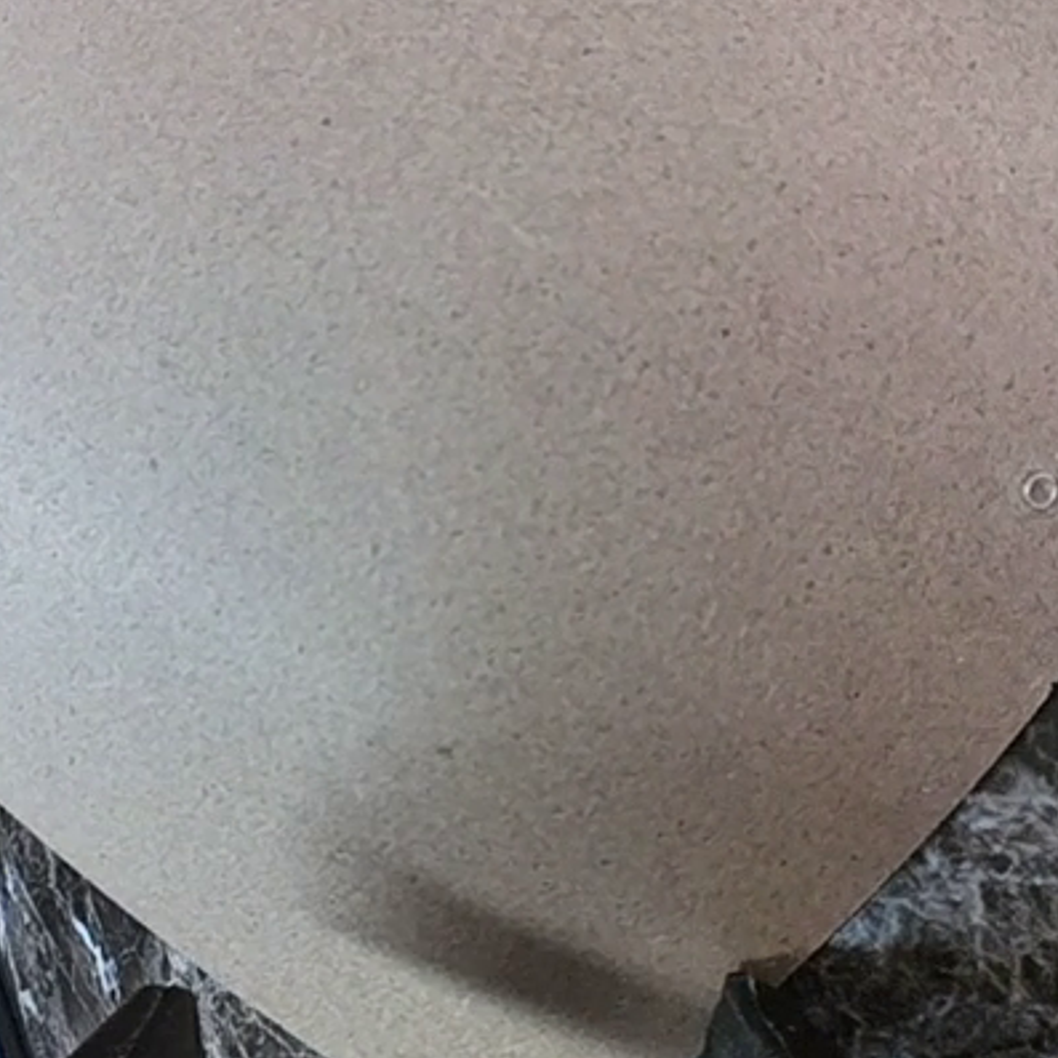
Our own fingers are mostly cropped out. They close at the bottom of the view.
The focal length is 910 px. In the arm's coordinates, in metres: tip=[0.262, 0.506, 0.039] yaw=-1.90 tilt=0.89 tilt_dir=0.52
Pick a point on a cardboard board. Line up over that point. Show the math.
Cardboard board: at (505, 435)
Going straight down, the gripper lands at: (564, 988)
Error right in the picture ≈ 0.002 m
Error up in the picture ≈ 0.069 m
Picture right, in the arm's axes = (cos(yaw), sin(yaw)) = (cos(-1.90), sin(-1.90)) = (-0.323, -0.946)
Picture up, in the arm's axes = (-sin(yaw), cos(yaw)) = (0.946, -0.323)
Move = error right * picture right + error up * picture up = 0.002 * (-0.323, -0.946) + 0.069 * (0.946, -0.323) = (0.065, -0.024) m
New position = tip + move = (0.262, 0.506) + (0.065, -0.024) = (0.327, 0.482) m
Length of the move = sqrt(0.065^2 + (-0.024)^2) = 0.069 m
Lined up before moving (within 0.02 m)? 0.069 >= 0.02, so no
